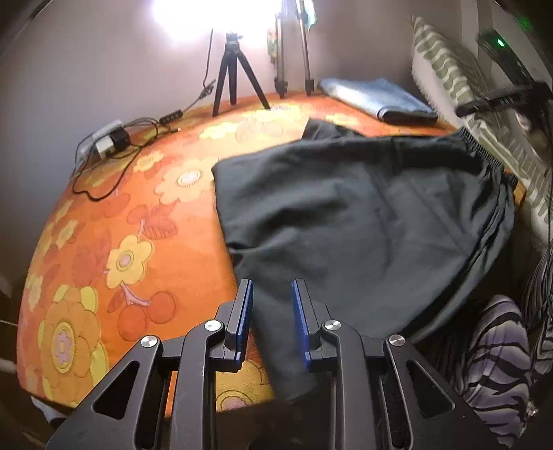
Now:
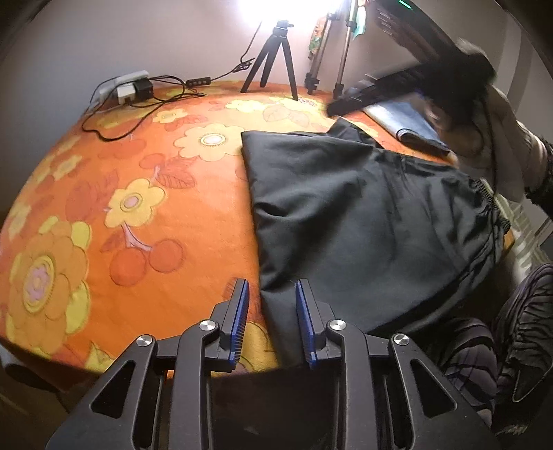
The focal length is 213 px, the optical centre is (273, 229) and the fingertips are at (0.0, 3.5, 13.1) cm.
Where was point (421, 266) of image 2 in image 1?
[422, 262]
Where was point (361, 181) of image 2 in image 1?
[340, 182]
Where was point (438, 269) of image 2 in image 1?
[442, 260]
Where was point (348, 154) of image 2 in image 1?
[323, 157]
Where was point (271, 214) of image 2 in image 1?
[247, 247]
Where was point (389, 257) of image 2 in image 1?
[384, 262]
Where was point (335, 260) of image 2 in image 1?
[323, 280]
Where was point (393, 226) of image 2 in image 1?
[385, 223]
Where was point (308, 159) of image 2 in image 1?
[279, 176]
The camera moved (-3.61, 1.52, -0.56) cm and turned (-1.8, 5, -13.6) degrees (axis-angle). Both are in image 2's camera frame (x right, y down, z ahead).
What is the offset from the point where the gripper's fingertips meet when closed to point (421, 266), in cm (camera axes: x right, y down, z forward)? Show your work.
Match in image 1: (422, 262)
Lens distortion: too large to triangulate
Depth by eye ≈ 16.0 cm
Right of the camera ≈ 13.8 cm
Down from the camera ≈ 3.4 cm
Offset = (right, down, depth) - fingertips = (13.8, 3.4, 16.0) - (0.0, 3.5, 13.1) = (13.8, -0.1, 2.9) cm
Between the fingers? no
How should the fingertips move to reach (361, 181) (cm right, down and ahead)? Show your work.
Match in image 1: (340, 182)
Lens distortion: too large to triangulate
Depth by eye ≈ 21.7 cm
Right of the camera ≈ 9.7 cm
Down from the camera ≈ -5.3 cm
Offset = (right, down, depth) - fingertips = (9.7, -5.3, 21.7) - (0.0, 3.5, 13.1) = (9.7, -8.8, 8.6) cm
Between the fingers? no
